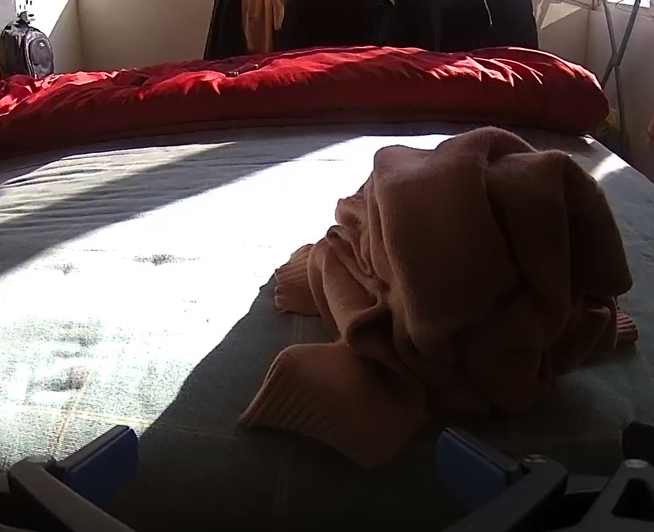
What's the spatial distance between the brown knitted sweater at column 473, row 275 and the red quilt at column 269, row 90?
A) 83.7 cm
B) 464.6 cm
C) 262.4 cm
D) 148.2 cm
A)
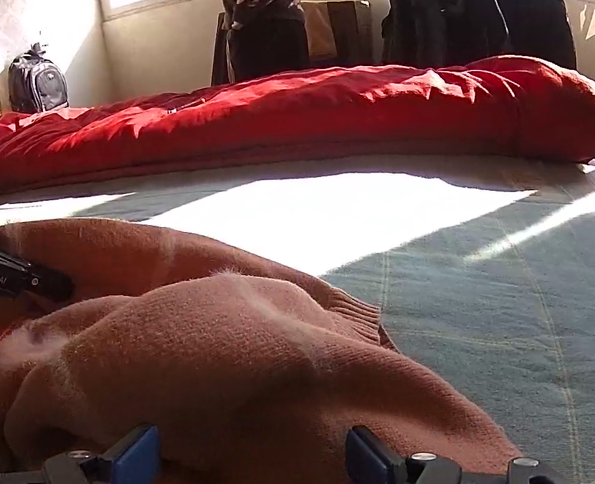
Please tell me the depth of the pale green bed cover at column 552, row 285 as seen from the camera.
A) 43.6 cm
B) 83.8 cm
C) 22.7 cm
A)
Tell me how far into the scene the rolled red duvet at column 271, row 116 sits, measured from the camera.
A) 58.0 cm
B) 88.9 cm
B)
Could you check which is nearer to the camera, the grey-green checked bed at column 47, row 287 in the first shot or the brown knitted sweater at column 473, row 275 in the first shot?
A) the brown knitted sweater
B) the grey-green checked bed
A)
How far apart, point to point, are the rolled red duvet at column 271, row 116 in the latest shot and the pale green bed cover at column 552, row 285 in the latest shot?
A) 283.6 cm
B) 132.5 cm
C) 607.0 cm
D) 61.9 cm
D)
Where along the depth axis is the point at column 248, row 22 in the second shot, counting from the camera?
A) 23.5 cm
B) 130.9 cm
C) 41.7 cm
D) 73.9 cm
B)
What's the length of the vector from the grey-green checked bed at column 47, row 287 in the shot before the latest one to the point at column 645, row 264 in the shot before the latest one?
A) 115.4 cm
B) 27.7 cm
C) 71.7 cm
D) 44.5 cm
C)
